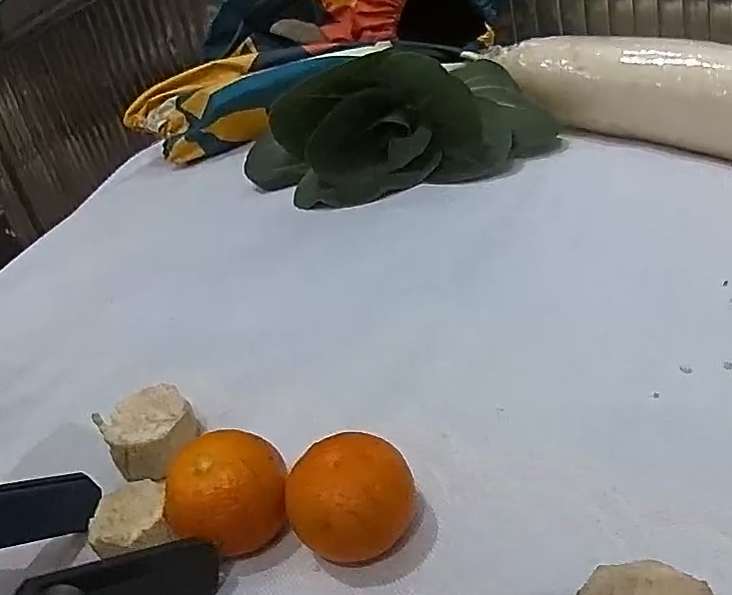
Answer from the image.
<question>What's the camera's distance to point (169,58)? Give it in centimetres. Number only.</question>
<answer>75.4</answer>
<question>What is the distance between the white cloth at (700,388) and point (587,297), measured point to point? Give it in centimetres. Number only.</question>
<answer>5.9</answer>
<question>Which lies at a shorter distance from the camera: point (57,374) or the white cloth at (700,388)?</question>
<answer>white cloth at (700,388)</answer>
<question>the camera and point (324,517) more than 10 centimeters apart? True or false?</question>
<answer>True</answer>
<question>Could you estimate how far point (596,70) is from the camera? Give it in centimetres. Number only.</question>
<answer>32.6</answer>
